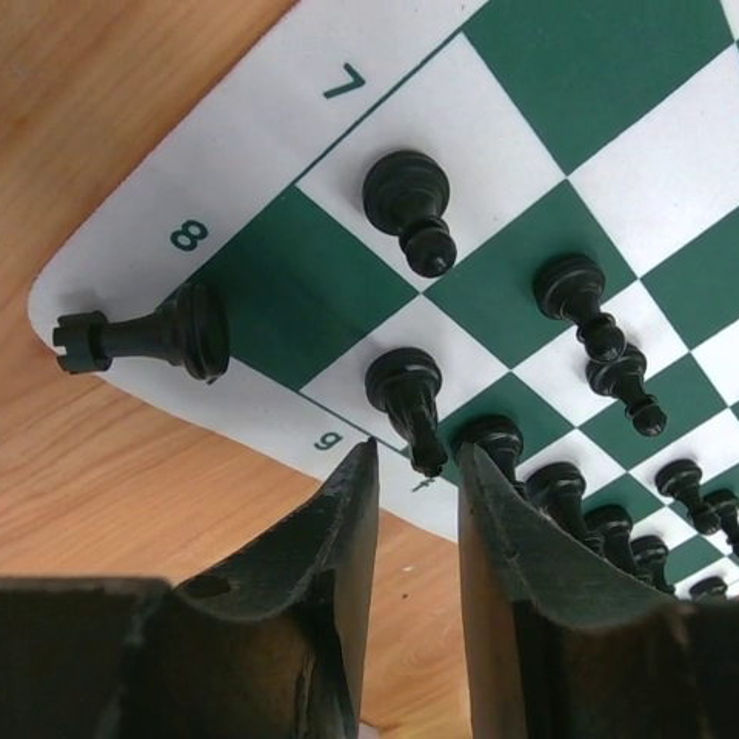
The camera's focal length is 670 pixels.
With respect to the gripper, is the board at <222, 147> located on the left or on the right? Format: JSON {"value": "left"}
Along the approach direction, how far is the board past the fingertips, in mm? A rough figure will do. Format: JSON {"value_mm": 16}
How close are the fingertips to the rook, distance-wise, in mm? A rough figure will do. Format: JSON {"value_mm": 63}
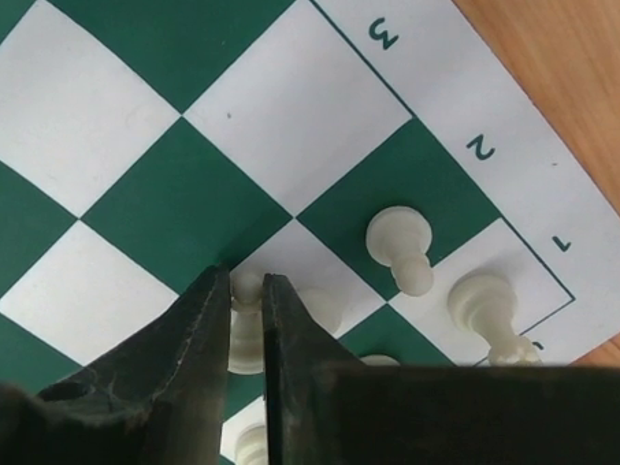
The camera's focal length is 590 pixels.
With respect to the gripper, is the board at <36, 131> located on the left or on the right? Format: JSON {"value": "left"}
Along the approach direction, how far is the board at <36, 131> past the fingertips, in mm? A rough figure will do. Format: JSON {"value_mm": 15}
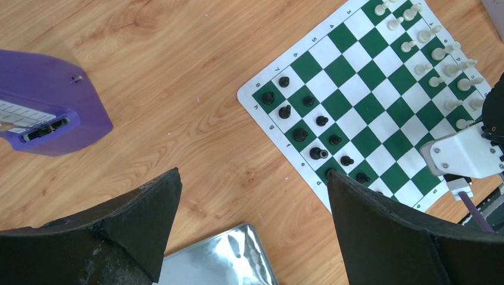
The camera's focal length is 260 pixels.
With respect to the gripper, is the board at <337, 105> located on the left or on the right? Format: JSON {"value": "right"}
Along the approach direction, how far is the board at <337, 105> past the fingertips, in mm? A rough figure will do. Format: JSON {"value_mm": 215}
